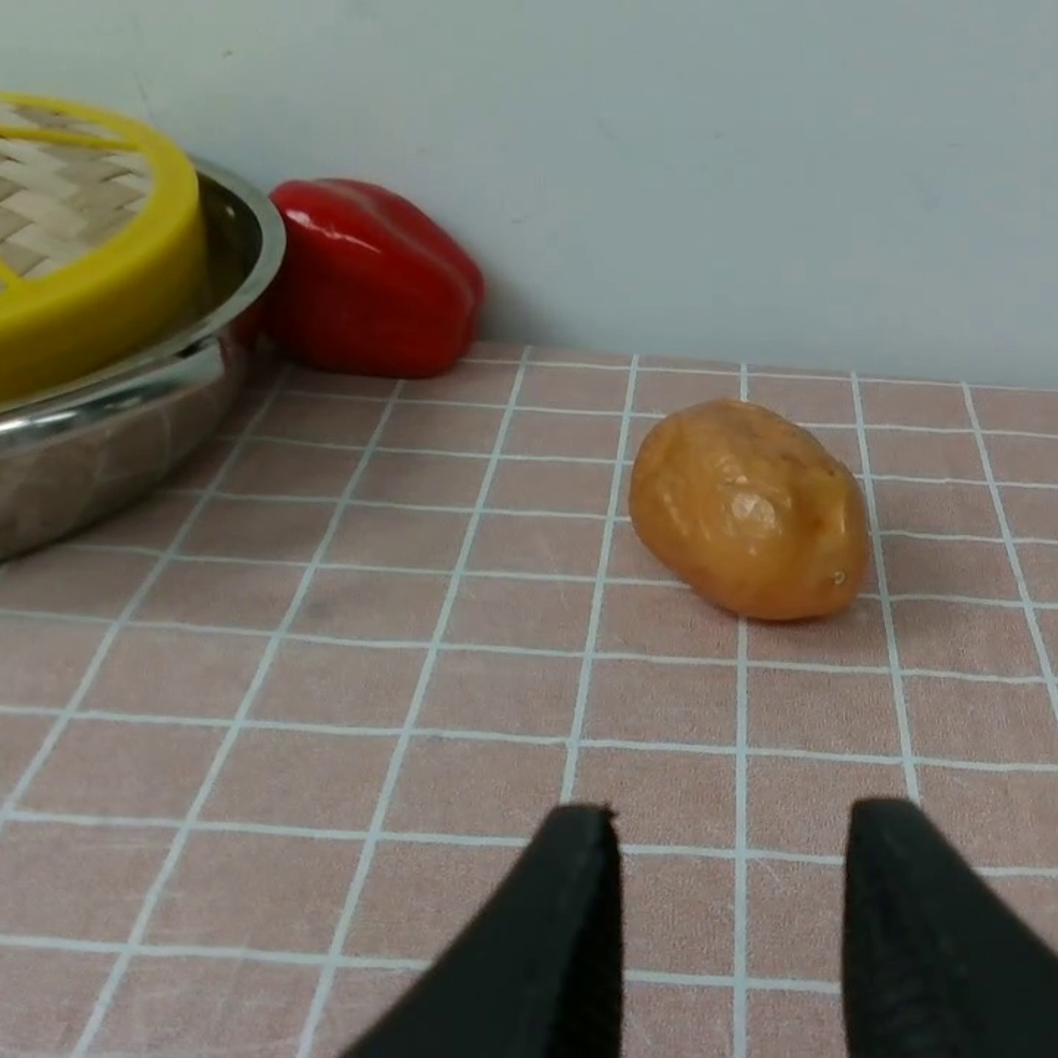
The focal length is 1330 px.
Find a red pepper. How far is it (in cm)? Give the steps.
Location: (373, 299)
Edge pixels: (372, 375), (379, 187)
Size in the image = √((379 − 372)² + (375 − 187)²) = 188 px
Actual size ≈ 7.7 cm
Distance = focal length × actual size ÷ size in the image = 1330 × 7.7 ÷ 188 = 54.5 cm
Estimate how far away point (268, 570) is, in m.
0.447
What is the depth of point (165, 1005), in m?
0.307
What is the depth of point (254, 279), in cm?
46.1
